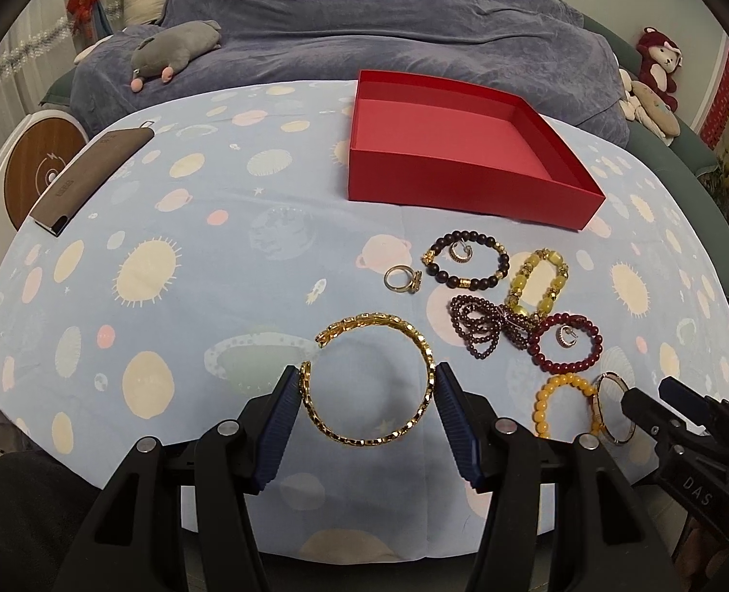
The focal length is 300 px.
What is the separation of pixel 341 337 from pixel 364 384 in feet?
0.105

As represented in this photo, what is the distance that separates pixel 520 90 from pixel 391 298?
3.247ft

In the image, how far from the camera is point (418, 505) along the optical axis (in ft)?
0.412

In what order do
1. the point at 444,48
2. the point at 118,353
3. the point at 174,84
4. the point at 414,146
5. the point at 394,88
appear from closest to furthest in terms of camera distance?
1. the point at 118,353
2. the point at 414,146
3. the point at 394,88
4. the point at 174,84
5. the point at 444,48

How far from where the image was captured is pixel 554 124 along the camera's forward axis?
0.401 metres

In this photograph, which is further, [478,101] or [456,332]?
[478,101]

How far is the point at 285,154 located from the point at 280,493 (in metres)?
0.290

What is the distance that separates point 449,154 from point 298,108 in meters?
0.212

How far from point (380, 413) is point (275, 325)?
0.272ft

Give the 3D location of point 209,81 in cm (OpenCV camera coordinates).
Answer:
(-48.5, -66.9, 65.2)

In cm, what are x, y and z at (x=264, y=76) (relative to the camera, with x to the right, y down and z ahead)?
(-30.0, -65.4, 67.1)

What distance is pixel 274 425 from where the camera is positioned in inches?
3.23

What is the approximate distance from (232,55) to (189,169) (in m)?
0.847

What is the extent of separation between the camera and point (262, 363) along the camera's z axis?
0.166 m

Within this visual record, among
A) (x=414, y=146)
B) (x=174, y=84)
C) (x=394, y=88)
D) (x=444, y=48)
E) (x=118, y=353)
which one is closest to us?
(x=118, y=353)

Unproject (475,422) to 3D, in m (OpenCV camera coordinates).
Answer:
(0.033, 0.038, 0.078)

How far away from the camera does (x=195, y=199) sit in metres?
0.234

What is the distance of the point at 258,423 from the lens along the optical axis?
0.079 meters

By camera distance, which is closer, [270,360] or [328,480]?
[328,480]

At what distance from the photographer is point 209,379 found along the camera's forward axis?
0.157 metres

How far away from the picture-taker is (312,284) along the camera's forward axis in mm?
195

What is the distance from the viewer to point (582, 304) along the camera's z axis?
20.0 cm

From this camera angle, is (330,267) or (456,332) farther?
(330,267)
